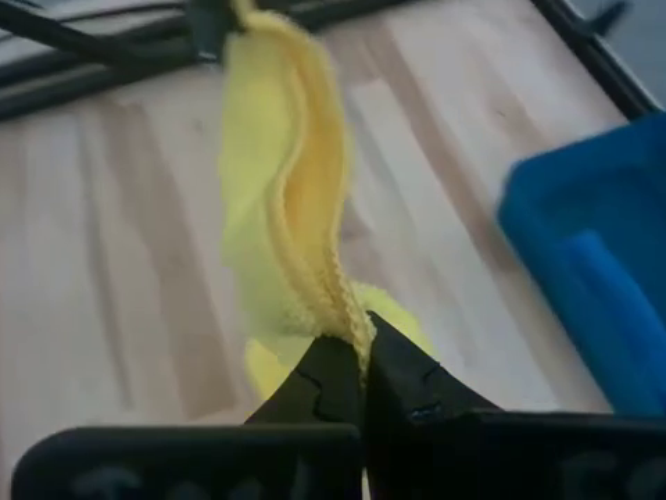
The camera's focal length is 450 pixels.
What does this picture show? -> It shows a close view of a black gripper pinching a fuzzy yellow cloth over a light wooden surface, with a blue container off to the right.
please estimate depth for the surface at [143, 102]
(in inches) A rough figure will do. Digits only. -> 21
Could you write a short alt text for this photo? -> A dark gripper holds a yellow cloth above a wooden surface beside a blue container.
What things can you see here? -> Yellow cloth, black gripper, blue container, wooden surface, black bars
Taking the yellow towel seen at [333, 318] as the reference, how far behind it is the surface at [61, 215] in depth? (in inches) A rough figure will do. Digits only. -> 14
